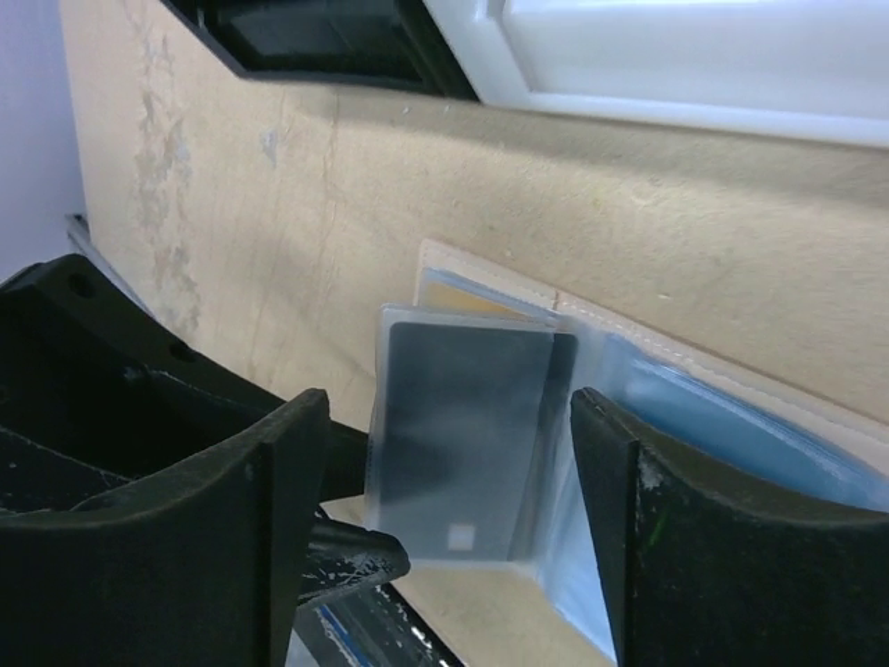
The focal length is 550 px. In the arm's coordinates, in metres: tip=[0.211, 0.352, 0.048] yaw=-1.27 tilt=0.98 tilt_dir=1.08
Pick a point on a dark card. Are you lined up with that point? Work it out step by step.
Dark card: pixel (466, 431)
Where the gripper would land if lowered straight down: (449, 398)
Offset right in the image ≈ 0.003 m
Offset up in the image ≈ -0.009 m
Image right, in the arm's axes = (cos(yaw), sin(yaw)) = (cos(-1.27), sin(-1.27)) = (0.296, -0.955)
Image up, in the arm's axes = (-sin(yaw), cos(yaw)) = (0.955, 0.296)
Move = offset right × image right + offset up × image up = 0.003 × (0.296, -0.955) + (-0.009) × (0.955, 0.296) = (-0.008, -0.006) m
Target = tip + move = (0.211, 0.352) + (-0.008, -0.006) = (0.203, 0.346) m
Length of the move = √((-0.008)² + (-0.006)²) = 0.010 m
Lined up (within 0.02 m)? 0.010 < 0.02, so yes
